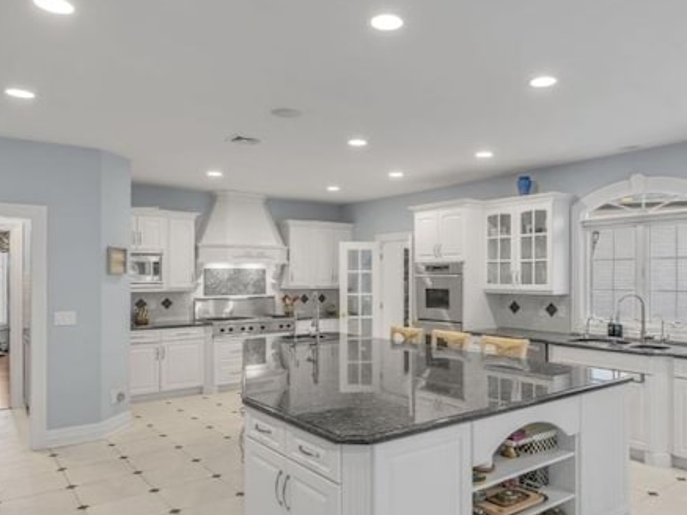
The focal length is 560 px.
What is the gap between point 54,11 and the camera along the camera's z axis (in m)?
2.62

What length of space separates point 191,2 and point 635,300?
4626 millimetres

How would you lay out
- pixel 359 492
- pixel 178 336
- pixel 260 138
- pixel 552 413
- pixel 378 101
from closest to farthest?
pixel 359 492 → pixel 552 413 → pixel 378 101 → pixel 260 138 → pixel 178 336

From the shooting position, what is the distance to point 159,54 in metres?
3.07

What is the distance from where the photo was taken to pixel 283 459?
2401 mm

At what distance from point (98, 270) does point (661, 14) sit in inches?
190

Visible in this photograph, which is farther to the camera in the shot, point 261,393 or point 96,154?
point 96,154

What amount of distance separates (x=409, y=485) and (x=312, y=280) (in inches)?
254

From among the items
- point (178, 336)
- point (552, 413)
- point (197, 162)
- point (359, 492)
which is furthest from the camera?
point (178, 336)

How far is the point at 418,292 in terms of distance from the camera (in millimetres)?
6738

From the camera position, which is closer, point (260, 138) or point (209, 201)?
point (260, 138)

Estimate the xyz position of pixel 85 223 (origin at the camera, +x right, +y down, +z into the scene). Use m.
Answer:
(-2.33, -0.30, 5.28)

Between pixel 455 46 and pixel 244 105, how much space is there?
1654 millimetres

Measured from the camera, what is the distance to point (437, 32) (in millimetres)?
2714

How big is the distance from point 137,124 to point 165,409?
11.0 ft

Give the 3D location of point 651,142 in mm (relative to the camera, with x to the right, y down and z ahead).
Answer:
(2714, -1016, 4758)

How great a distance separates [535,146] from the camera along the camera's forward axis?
5023mm

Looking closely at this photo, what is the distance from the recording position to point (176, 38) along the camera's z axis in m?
2.87

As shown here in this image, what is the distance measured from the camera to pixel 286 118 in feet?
13.9

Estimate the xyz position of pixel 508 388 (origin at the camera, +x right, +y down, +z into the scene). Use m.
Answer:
(0.86, 0.68, 2.80)

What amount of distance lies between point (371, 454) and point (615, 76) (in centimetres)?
263

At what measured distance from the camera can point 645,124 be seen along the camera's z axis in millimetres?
4221

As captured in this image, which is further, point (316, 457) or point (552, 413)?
point (552, 413)
